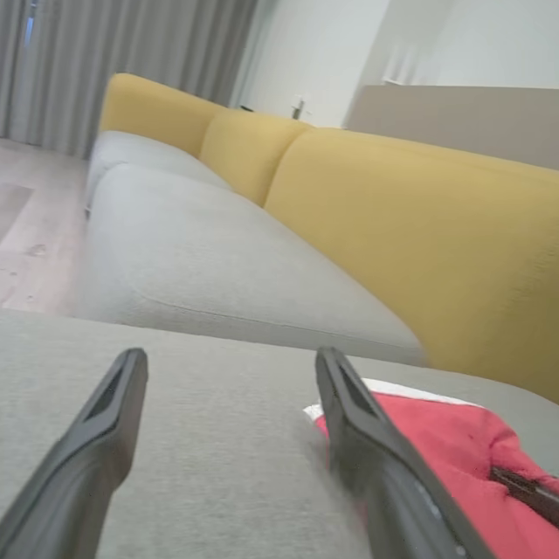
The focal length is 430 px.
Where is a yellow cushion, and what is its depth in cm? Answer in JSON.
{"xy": [501, 250], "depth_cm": 70.3}
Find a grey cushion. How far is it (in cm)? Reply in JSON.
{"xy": [198, 267], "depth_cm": 64.6}
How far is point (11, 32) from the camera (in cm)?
276.9
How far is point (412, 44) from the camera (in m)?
1.678
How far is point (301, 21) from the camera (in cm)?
231.3
